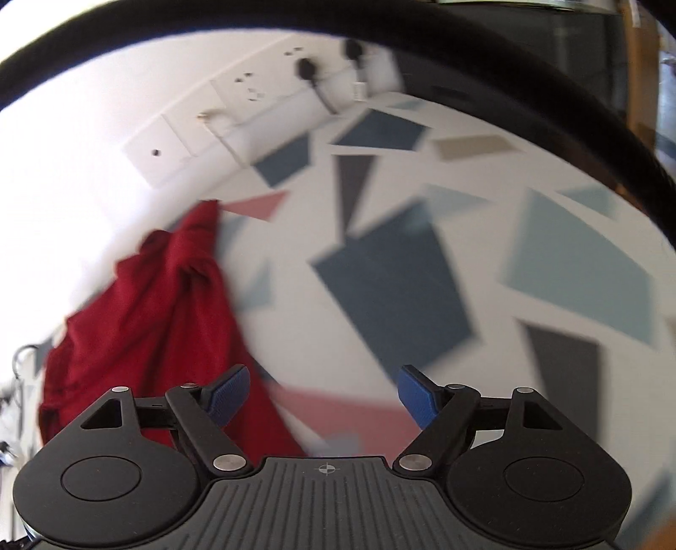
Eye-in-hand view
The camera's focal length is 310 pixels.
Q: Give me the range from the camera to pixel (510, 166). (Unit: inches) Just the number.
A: 9.5
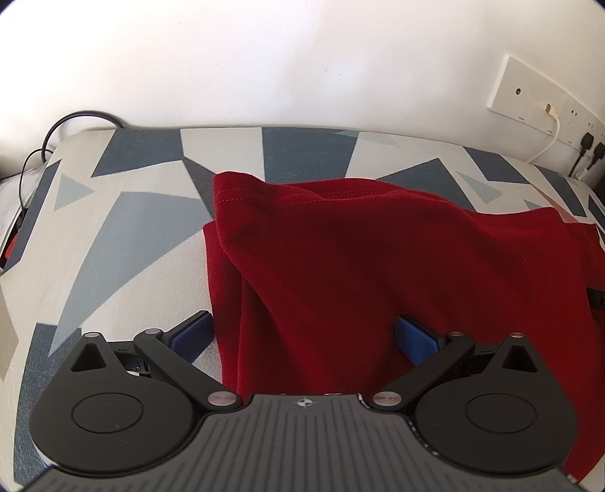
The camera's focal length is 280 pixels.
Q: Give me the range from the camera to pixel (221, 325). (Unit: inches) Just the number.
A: 5.3
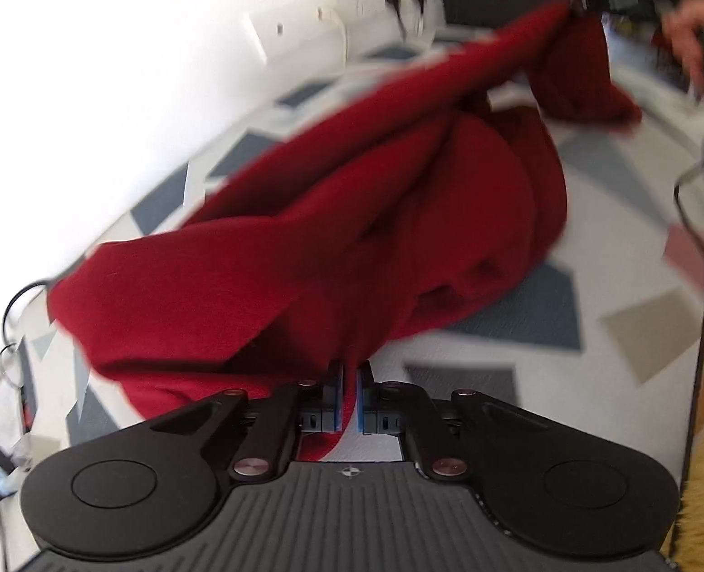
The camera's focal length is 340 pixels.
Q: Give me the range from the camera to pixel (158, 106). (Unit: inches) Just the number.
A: 14.6
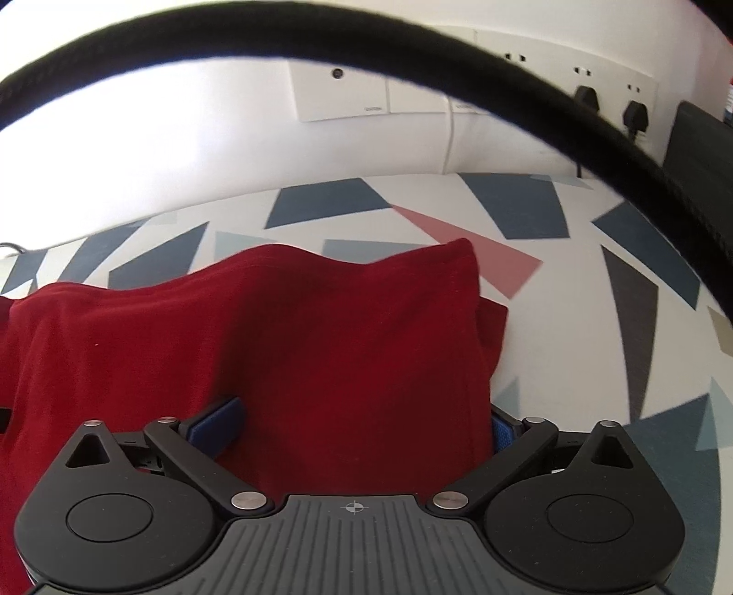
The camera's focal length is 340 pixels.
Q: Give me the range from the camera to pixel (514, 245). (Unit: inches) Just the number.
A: 10.9
